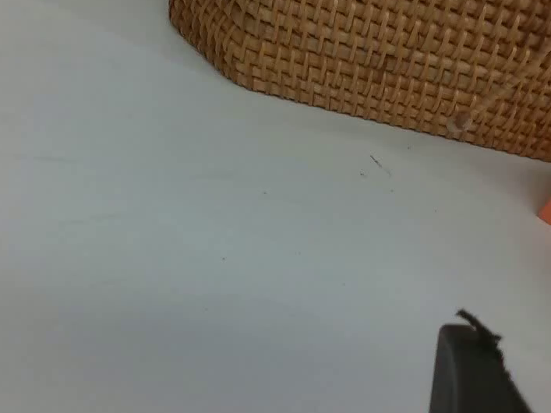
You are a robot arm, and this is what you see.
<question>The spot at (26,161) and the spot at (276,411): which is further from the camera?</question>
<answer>spot at (26,161)</answer>
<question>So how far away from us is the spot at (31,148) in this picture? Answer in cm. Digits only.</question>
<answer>27.1</answer>
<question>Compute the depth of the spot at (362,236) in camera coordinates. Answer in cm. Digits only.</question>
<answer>29.3</answer>
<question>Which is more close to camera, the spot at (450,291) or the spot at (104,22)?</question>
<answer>spot at (450,291)</answer>
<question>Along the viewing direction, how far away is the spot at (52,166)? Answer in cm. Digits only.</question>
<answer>26.8</answer>
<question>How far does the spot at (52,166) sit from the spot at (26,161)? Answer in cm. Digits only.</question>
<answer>0.9</answer>
